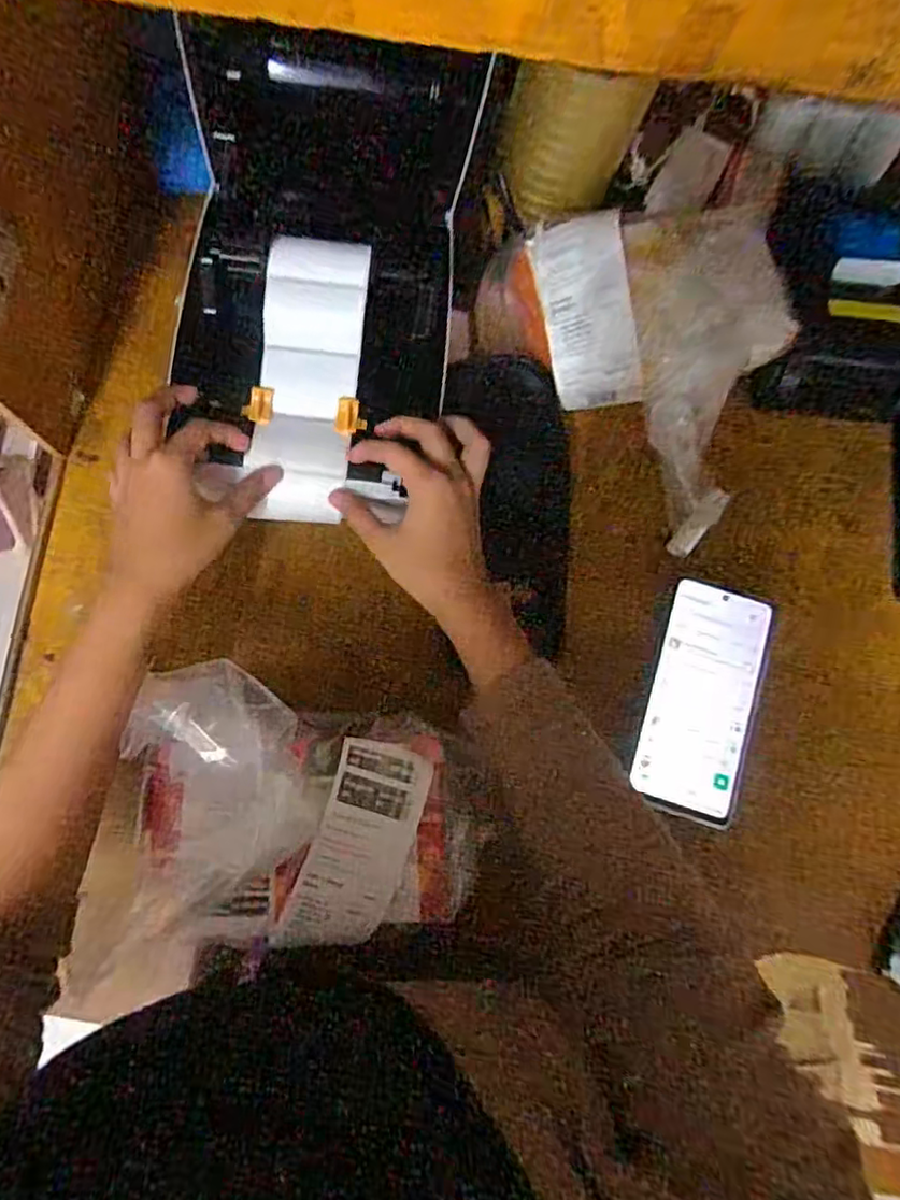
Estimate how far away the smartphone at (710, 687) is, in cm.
47.8
